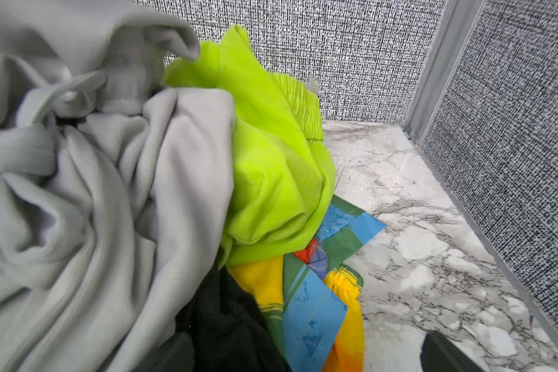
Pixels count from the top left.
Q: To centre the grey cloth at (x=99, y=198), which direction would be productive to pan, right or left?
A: left
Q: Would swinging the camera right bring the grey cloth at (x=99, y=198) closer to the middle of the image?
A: no
